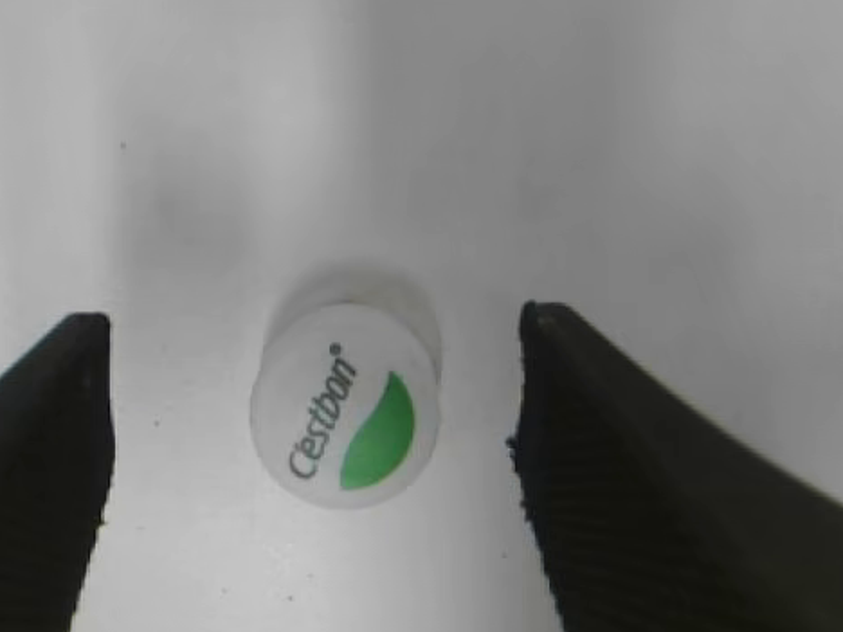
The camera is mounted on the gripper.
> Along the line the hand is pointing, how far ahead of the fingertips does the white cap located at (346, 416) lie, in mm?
8mm.
